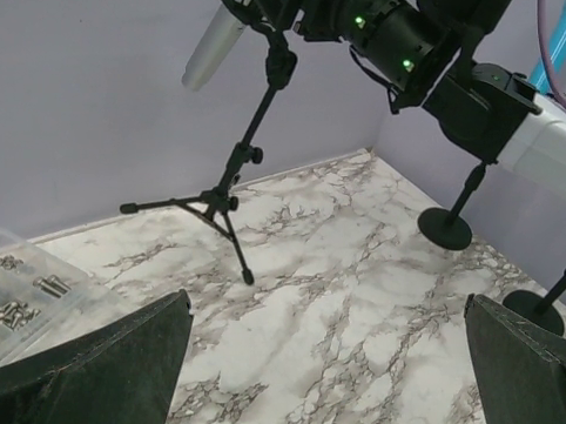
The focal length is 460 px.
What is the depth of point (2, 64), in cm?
44.9
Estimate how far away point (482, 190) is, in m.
0.930
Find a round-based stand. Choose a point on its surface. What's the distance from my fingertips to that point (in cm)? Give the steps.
Where the fingertips would meet: pixel (326, 306), depth ≈ 14.9 cm
Round-based stand: pixel (521, 301), depth ≈ 78.9 cm
Ahead = object depth - fingertip depth = 78.9 - 14.9 = 64.0 cm
Right of the fingertips ≈ 30.9 cm
Down from the fingertips ≈ 7.2 cm
Distance = √(ahead² + right² + down²) = √(64.0² + 30.9² + 7.2²) = 71.4 cm
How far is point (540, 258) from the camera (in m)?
0.893
